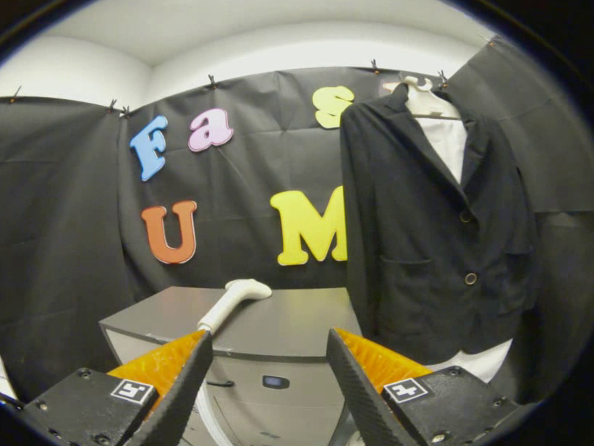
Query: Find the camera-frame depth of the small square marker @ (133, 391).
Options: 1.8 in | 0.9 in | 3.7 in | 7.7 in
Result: 1.8 in
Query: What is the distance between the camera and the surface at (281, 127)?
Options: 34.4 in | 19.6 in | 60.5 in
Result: 34.4 in
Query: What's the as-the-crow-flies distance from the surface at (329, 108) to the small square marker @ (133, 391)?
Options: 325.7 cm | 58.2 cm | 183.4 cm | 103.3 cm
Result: 103.3 cm
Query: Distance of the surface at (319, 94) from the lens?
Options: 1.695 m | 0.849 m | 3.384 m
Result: 0.849 m
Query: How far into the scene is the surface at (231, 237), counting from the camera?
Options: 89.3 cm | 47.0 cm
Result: 89.3 cm
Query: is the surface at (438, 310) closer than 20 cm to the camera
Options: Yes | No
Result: No
